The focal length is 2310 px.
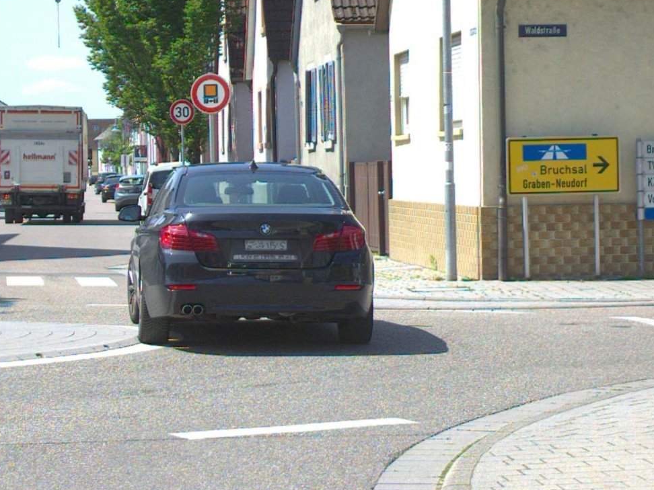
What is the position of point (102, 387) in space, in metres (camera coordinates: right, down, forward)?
(-1.49, 0.95, 15.35)

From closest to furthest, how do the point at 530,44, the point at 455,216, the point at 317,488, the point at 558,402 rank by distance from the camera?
the point at 317,488 < the point at 558,402 < the point at 530,44 < the point at 455,216

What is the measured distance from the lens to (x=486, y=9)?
96.4 feet

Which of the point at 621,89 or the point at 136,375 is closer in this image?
the point at 136,375

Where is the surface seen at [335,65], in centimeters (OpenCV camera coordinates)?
(17, -361, 4651)

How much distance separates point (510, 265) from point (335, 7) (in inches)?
732

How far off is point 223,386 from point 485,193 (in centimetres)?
1461

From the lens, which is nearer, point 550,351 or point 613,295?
point 550,351

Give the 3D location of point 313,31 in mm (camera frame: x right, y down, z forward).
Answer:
(-319, -5102, 55307)

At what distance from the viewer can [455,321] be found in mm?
21493

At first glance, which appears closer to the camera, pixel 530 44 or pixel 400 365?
pixel 400 365

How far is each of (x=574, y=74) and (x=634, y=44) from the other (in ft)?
2.74

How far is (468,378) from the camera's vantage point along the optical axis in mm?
15932

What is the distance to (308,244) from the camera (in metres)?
17.4

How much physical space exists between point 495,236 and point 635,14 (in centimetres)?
322

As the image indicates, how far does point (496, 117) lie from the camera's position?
94.0ft

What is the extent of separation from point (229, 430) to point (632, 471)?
9.03 ft

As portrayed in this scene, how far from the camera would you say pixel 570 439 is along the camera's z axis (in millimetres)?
12507

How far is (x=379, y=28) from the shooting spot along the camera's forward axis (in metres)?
41.9

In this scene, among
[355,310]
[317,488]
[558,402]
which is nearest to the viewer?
[317,488]

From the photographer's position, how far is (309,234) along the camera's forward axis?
17345 millimetres

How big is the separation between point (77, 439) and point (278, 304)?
487 cm

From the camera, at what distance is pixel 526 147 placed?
28262 millimetres
